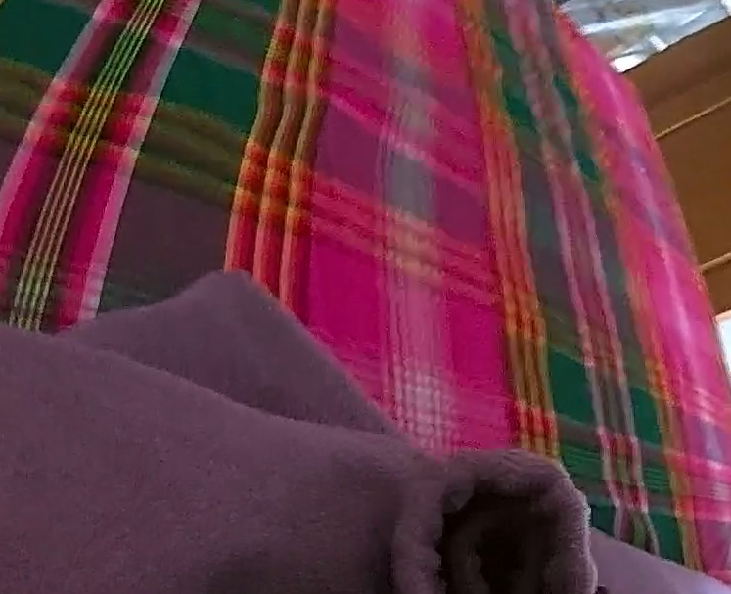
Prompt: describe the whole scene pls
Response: A soft purple garment with a gathered cuff opening fills the lower part of the view. Behind it is a large plaid cloth in pink, green, orange and purple. Some brown surface and a shiny, crinkled, clear or silvery material show at the upper right.

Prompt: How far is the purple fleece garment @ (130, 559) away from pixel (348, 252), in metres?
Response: 0.142

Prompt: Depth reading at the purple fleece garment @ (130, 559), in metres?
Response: 0.104

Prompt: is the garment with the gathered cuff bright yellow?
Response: No, it's a dull purple.

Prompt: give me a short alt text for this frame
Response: Purple fleece garment against bright plaid fabric

